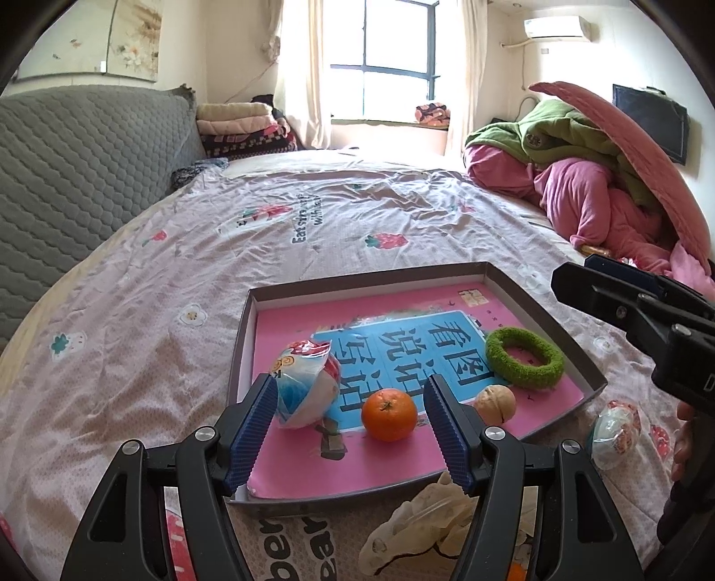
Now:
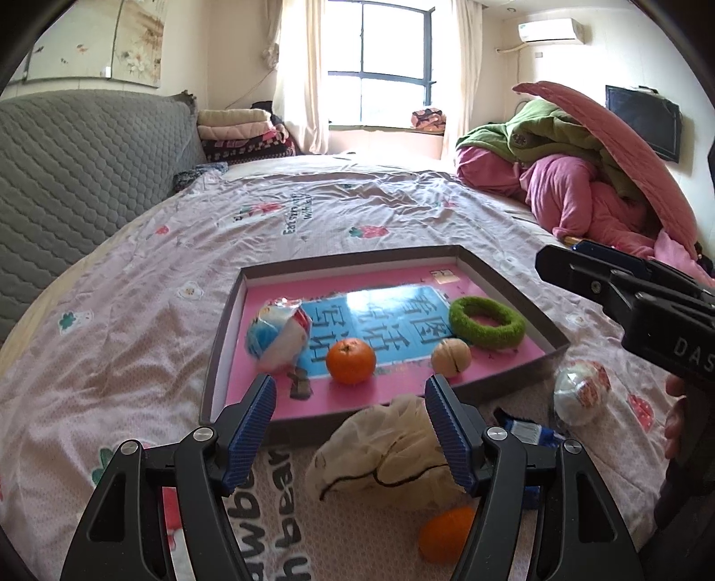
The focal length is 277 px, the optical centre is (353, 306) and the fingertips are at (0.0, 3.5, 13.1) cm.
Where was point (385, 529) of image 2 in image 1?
out of view
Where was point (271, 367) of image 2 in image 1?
[300, 426]
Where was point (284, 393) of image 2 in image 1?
[315, 451]
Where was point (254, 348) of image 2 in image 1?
[280, 410]
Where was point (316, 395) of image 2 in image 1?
[351, 453]
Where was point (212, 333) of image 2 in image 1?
[222, 369]
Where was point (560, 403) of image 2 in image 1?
[597, 451]
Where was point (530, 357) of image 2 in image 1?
[571, 401]
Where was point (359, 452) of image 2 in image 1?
[417, 529]
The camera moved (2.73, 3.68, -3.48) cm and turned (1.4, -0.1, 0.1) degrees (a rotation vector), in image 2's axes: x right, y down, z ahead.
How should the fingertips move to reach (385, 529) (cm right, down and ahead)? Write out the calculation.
In image 1: out of view, so can't triangulate
Depth ≈ 12.4 cm
Right of the camera ≈ 1.9 cm
Down from the camera ≈ 13.2 cm
From the fingertips = (right, down, depth) - fingertips = (1.9, 13.2, 12.4) - (0.0, 3.5, 13.1) = (1.9, 9.7, -0.7) cm
If I closed now, would that point be between the fingertips? no
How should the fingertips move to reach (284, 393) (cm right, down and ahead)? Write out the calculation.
In image 1: (315, 451)
Lens distortion: too large to triangulate
Depth ≈ 20.4 cm
Right of the camera ≈ -5.3 cm
Down from the camera ≈ 6.8 cm
From the fingertips = (right, down, depth) - fingertips = (-5.3, 6.8, 20.4) - (0.0, 3.5, 13.1) = (-5.3, 3.3, 7.3) cm
If I closed now, would that point be between the fingertips? no
